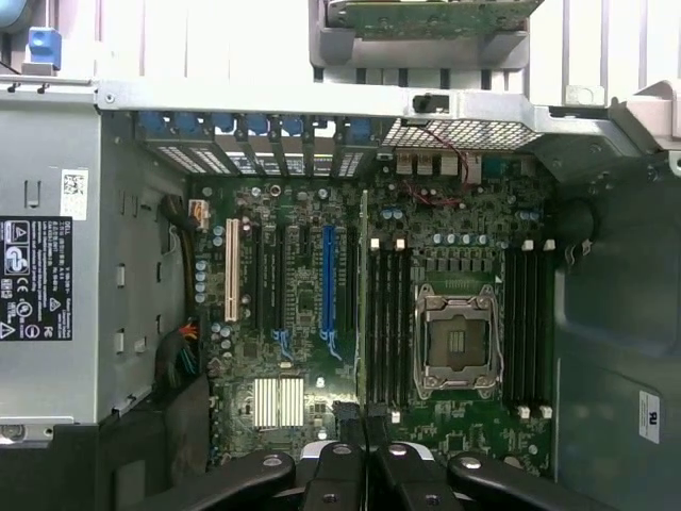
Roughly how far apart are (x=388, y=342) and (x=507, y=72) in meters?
0.280

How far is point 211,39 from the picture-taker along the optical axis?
0.380 m

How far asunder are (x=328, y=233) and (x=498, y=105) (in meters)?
0.176

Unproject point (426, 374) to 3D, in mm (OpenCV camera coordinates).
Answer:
(77, 101, 371)

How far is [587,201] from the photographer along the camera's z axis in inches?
13.14

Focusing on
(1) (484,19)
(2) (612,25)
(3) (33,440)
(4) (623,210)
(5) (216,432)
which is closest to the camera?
(3) (33,440)

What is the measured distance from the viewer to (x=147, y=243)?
0.925 feet

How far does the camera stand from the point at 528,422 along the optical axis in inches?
14.94

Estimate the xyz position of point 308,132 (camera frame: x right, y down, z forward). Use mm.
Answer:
(-20, -79, 259)

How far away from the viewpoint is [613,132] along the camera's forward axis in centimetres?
24.5

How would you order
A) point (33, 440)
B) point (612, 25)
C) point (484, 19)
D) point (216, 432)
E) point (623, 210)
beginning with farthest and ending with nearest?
point (612, 25)
point (216, 432)
point (484, 19)
point (623, 210)
point (33, 440)

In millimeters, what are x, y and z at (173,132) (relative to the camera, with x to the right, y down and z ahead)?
(-101, -78, 253)

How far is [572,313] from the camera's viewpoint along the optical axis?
1.177 ft

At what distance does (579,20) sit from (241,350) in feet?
1.475

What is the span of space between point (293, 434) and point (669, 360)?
282mm

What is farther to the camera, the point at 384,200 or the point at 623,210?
the point at 384,200

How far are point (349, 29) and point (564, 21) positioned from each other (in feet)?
0.731

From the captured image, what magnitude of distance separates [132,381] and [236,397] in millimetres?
121

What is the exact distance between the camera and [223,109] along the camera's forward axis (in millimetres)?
215

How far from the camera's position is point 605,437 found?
0.311 metres

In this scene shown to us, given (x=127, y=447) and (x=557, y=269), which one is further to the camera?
(x=557, y=269)

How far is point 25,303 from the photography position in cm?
21.3
